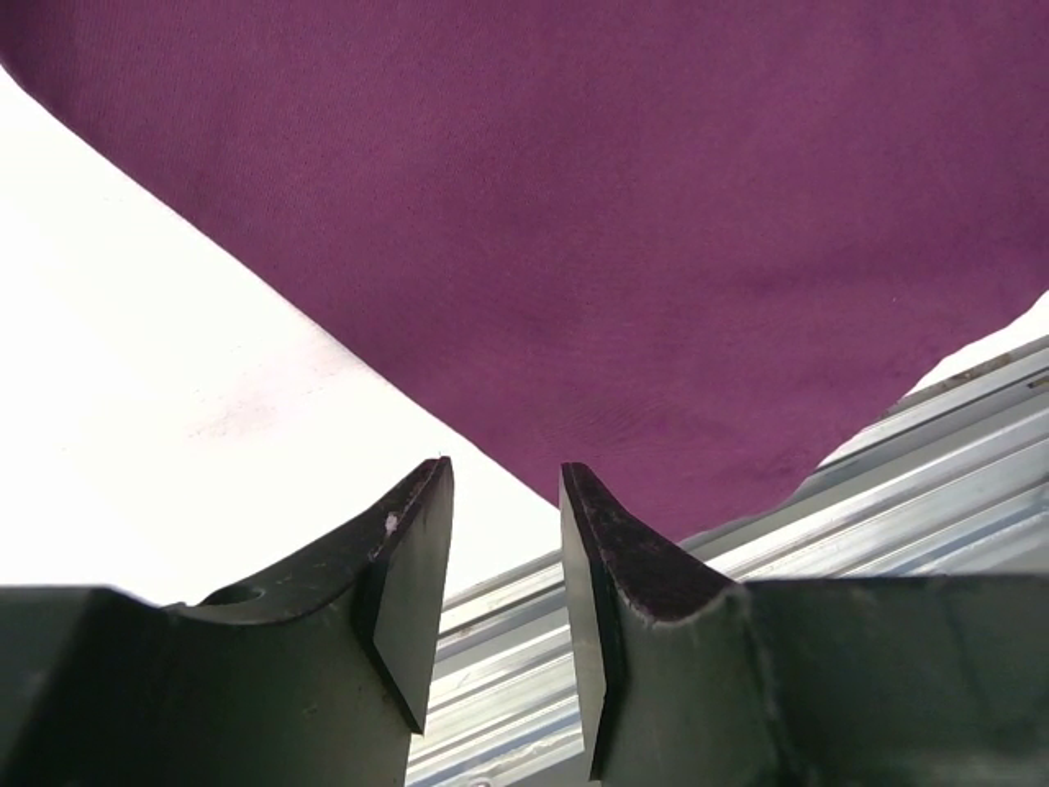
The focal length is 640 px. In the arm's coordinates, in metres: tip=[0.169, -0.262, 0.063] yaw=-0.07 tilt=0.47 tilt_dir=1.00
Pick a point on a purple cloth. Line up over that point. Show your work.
Purple cloth: at (661, 241)
Spot straight below the gripper: (468, 377)
Offset right in the picture ≈ 0.059 m
Offset up in the picture ≈ 0.037 m
Picture right, in the arm's axes = (cos(yaw), sin(yaw)) = (cos(-0.07), sin(-0.07)) = (0.998, -0.070)
Picture up, in the arm's axes = (-sin(yaw), cos(yaw)) = (0.070, 0.998)
Move = offset right × picture right + offset up × picture up = 0.059 × (0.998, -0.070) + 0.037 × (0.070, 0.998) = (0.061, 0.033) m
New position = tip + move = (0.169, -0.262) + (0.061, 0.033) = (0.230, -0.229) m
Distance to move = √(0.061² + 0.033²) = 0.069 m
Lined up before moving (within 0.02 m)? 0.069 ≥ 0.02, so no
